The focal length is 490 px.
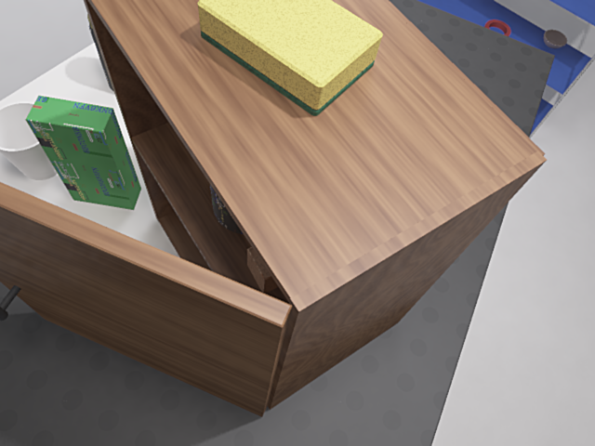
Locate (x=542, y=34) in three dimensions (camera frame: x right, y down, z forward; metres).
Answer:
(1.036, -0.794, 2.042)

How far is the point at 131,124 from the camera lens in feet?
1.769

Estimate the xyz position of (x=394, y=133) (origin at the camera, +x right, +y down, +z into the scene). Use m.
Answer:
(0.069, -0.063, 0.344)

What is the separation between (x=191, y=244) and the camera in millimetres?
707

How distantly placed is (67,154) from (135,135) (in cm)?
13.2

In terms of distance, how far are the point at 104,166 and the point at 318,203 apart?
427mm

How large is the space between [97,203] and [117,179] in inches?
3.58

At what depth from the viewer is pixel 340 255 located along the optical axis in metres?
0.294

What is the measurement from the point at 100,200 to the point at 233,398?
355 mm

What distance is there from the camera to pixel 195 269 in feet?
0.922

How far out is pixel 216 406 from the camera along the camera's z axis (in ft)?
2.018

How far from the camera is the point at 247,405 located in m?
0.574

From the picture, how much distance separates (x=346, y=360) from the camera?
0.657m

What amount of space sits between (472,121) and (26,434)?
599mm

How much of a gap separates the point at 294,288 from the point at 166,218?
0.484 metres

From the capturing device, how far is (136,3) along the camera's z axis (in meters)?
0.382

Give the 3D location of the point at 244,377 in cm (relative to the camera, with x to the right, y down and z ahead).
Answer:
(-4.7, 13.8, 43.6)

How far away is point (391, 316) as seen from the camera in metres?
0.572
